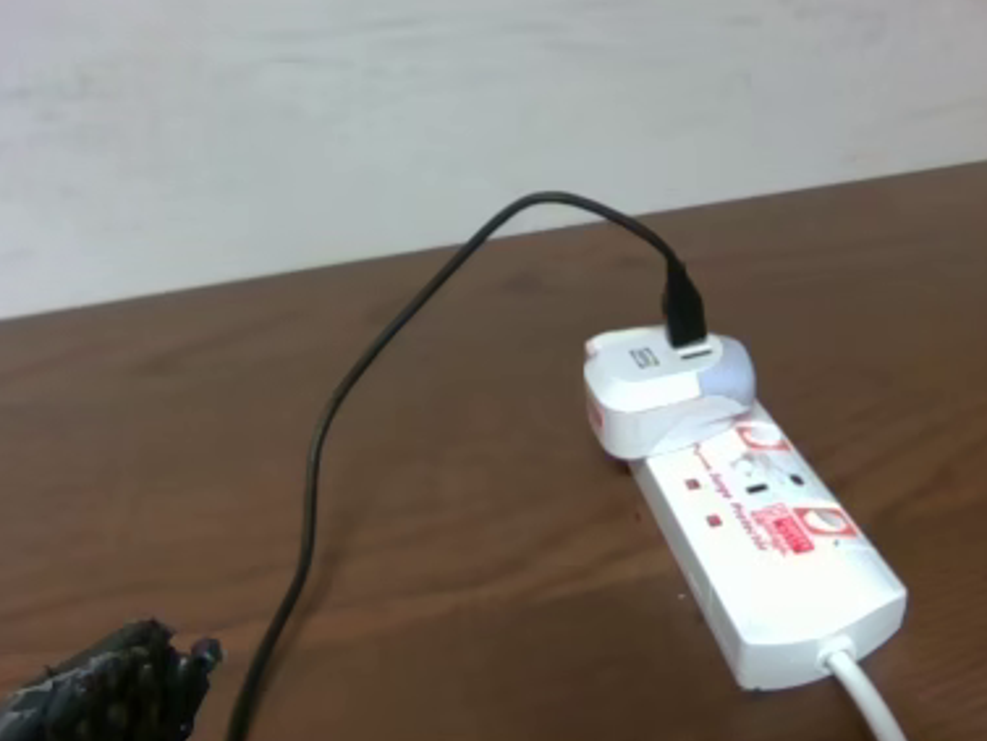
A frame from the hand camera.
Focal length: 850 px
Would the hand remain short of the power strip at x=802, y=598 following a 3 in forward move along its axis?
yes
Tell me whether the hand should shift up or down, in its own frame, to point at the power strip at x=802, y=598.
down
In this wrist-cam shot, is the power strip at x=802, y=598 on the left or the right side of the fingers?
right
